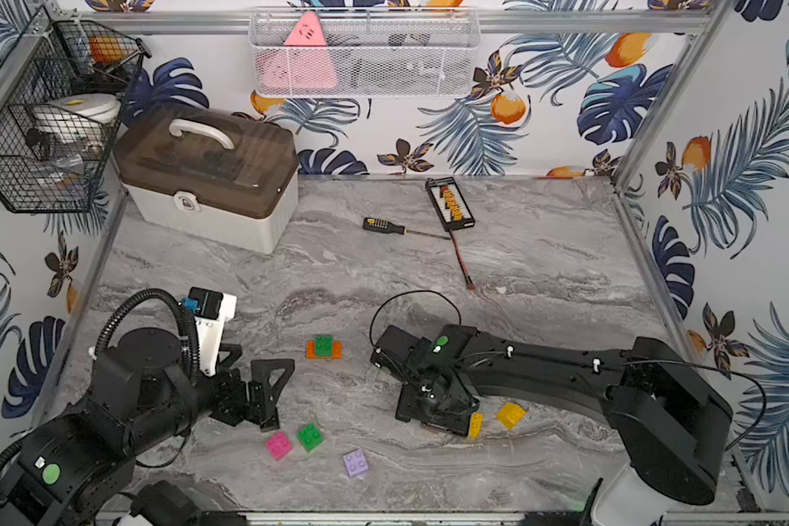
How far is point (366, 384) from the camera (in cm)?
91.8
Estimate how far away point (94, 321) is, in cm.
99.7
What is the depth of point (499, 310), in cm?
101.4
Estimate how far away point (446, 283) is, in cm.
105.6
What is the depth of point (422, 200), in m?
1.193
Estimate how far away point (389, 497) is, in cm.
80.5
